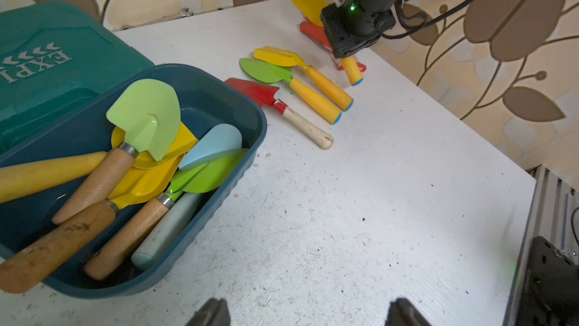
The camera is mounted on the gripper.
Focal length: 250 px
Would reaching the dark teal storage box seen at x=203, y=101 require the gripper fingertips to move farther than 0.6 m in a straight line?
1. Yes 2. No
2. No

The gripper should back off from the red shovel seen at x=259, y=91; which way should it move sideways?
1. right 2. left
1. right

